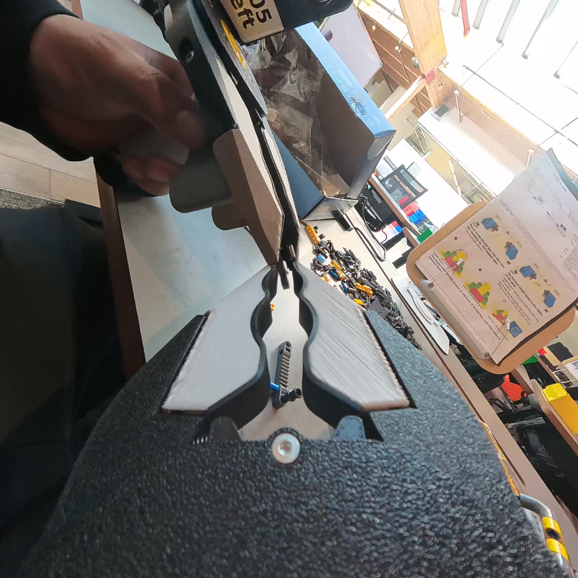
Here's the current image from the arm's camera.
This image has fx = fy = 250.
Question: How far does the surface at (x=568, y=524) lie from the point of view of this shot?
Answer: 49.7 centimetres

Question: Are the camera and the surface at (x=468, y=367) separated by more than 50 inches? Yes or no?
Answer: yes

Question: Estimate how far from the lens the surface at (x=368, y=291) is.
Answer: 42.6 centimetres

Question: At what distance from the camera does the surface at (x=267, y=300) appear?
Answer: 10.3 centimetres

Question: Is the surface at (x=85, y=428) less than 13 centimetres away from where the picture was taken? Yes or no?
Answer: no

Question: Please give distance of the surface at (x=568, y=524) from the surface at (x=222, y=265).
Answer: 84.7 centimetres

